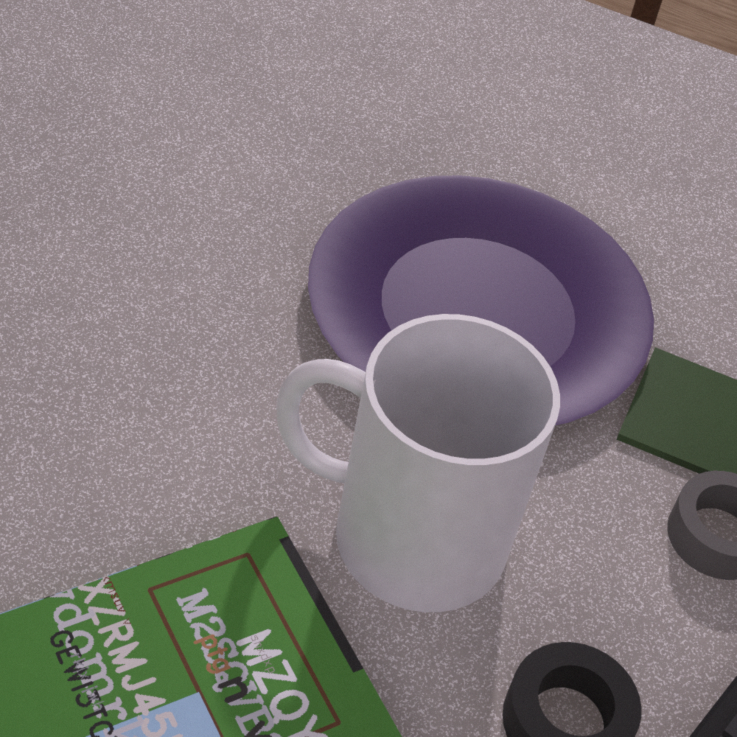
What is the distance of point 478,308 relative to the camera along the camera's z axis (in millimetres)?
758

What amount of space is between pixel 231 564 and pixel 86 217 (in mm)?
235

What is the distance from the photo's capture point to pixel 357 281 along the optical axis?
75.1 cm

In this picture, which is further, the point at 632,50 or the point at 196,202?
the point at 632,50

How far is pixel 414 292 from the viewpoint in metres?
0.76

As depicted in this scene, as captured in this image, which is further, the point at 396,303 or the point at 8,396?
the point at 396,303

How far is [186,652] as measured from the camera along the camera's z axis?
59.6 cm

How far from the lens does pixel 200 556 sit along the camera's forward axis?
628 mm

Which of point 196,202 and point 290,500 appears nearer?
point 290,500

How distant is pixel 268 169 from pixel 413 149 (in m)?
0.09

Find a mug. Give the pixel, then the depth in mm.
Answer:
[418,494], 578 mm

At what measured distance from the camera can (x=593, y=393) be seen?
717 mm

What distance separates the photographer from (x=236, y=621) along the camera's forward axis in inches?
23.97

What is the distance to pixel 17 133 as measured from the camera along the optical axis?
80.7 cm

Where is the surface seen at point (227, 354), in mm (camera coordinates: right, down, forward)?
(-70, -7, 720)

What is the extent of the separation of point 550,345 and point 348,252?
115mm

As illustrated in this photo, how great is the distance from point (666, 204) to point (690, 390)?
0.474 ft

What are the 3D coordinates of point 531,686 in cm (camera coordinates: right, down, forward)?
(6.7, 13.0, 59.8)
